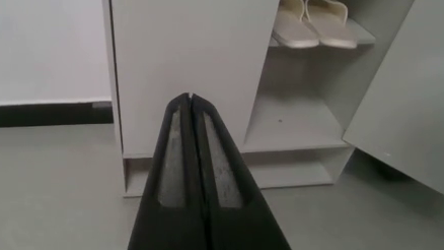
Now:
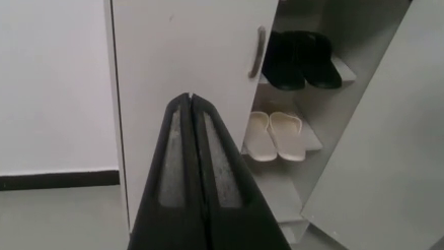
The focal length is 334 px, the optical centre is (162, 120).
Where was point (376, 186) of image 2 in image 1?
out of view
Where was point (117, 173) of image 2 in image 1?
[110, 107]
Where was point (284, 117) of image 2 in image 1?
[324, 4]
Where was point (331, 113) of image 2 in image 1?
out of view
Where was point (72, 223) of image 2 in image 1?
[54, 162]
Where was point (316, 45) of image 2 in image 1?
out of view
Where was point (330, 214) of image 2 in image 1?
[387, 130]
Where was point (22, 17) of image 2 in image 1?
out of view
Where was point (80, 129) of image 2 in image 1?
[63, 40]
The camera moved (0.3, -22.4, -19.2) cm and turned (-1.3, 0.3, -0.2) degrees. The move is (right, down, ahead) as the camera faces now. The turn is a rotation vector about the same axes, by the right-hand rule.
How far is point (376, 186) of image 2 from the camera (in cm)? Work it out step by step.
Same point in image 1: out of view, so can't triangulate
Depth ≈ 68.9 cm
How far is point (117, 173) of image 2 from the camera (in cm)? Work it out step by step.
Same point in image 1: (110, 107)
Lens distortion: small
With the camera's turn undone = (110, 107) rotated by (1.3, -0.3, 0.2) degrees = (108, 99)
Shift in y = 99 − 173 = -74 px
Pixels from centre = 99 − 120 = -21 px
Depth = (focal length × move down − pixels from centre × move ahead) ÷ shift = (334 × (-22.4) − (-21) × (-19.2)) ÷ (-74) = (-7481.6 − 403.2) ÷ (-74) = -7884.8 ÷ (-74) = 106.6 cm
